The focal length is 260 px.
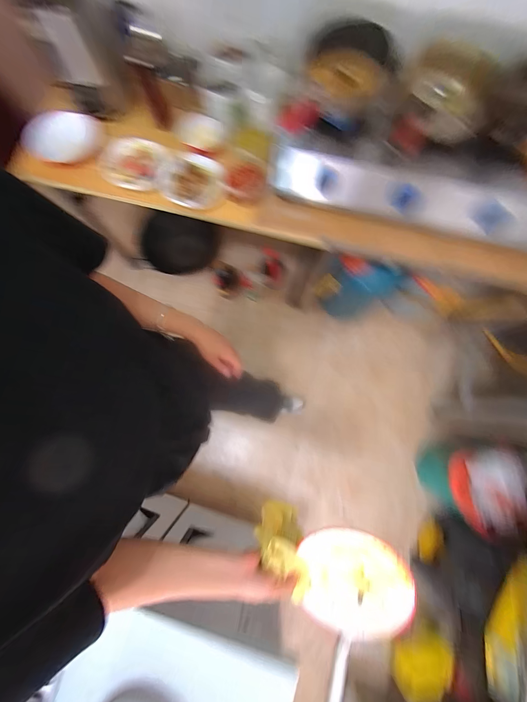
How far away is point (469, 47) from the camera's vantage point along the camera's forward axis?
634 millimetres

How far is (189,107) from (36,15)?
370mm

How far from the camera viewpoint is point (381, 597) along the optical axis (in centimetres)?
44.2

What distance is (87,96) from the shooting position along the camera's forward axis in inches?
30.33

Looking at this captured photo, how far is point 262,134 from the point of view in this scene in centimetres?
74.6

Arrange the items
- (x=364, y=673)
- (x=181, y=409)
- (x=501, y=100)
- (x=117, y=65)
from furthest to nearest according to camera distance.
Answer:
(x=364, y=673), (x=117, y=65), (x=501, y=100), (x=181, y=409)

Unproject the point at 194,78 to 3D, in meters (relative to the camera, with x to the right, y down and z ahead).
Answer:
(-0.211, -0.833, 0.809)

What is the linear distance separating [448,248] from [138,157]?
36.61 inches

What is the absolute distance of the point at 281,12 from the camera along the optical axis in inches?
27.69

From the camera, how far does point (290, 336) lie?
147.7 centimetres

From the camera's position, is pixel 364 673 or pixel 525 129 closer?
pixel 525 129

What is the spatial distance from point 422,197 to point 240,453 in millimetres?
1275

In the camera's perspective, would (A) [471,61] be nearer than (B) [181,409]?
No

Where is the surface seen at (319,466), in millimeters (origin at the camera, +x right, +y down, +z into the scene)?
(270, 559, 1285)

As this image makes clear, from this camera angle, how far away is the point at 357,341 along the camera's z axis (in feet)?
4.623

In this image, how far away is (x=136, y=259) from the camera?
133.6cm

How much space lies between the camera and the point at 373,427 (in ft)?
4.329

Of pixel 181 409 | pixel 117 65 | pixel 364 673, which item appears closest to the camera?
pixel 181 409

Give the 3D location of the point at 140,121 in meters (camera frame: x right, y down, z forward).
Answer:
(-0.396, -0.737, 0.851)

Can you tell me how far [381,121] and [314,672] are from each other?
2048mm

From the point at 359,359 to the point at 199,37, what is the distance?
4.475ft

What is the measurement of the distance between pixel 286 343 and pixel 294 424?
0.442 metres

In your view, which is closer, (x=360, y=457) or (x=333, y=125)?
(x=333, y=125)
